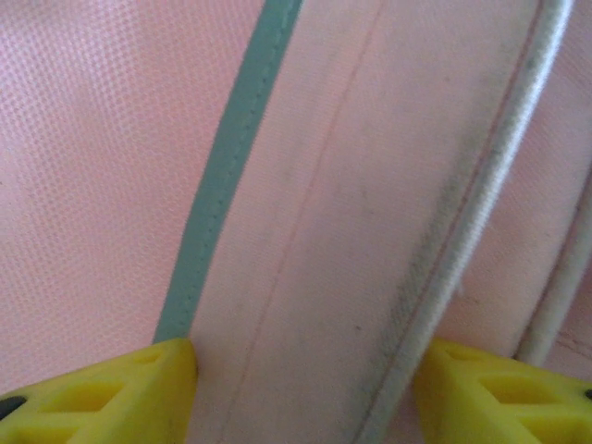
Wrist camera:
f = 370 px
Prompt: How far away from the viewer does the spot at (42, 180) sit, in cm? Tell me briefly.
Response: 10.0 centimetres, roughly.

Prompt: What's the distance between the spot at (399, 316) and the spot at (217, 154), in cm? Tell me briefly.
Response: 5.8 centimetres or so.

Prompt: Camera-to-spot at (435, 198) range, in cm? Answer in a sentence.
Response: That's 7.3 centimetres.

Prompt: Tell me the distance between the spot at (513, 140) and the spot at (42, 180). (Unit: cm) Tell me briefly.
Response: Straight line: 11.6 centimetres.

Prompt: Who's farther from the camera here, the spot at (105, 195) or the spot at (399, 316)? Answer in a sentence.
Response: I think the spot at (105, 195).

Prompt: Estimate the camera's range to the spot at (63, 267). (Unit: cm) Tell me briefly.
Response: Roughly 10.4 centimetres.

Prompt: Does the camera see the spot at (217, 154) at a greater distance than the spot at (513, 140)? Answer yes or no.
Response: Yes

